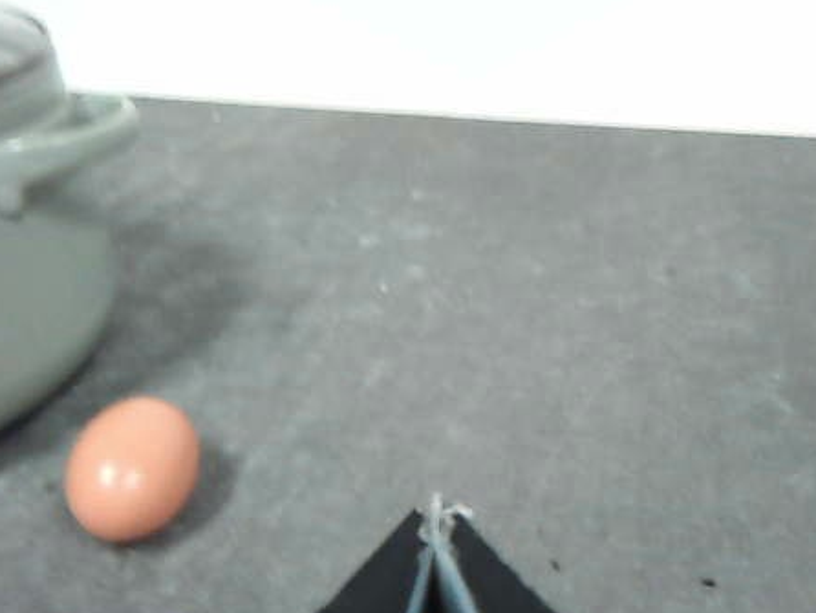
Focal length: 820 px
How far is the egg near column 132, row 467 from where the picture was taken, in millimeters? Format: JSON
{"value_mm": 281}
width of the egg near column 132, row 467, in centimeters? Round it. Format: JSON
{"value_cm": 5}
